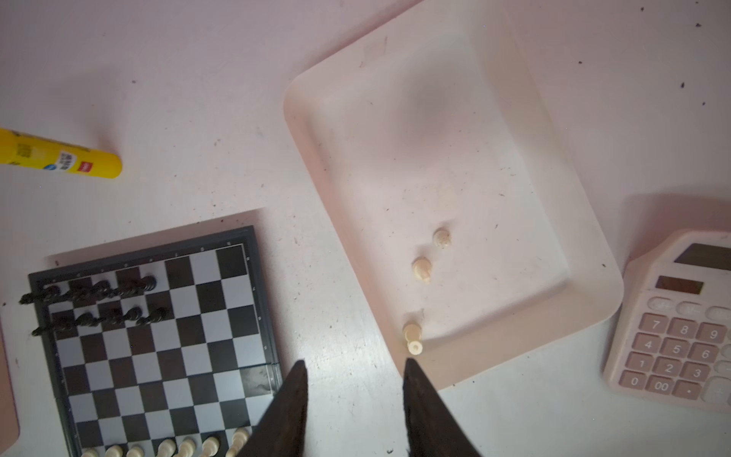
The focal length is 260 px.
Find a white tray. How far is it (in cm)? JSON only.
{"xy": [316, 158], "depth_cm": 24.4}
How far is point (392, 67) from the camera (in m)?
0.239
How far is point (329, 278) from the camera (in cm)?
25.7
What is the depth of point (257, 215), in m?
0.260
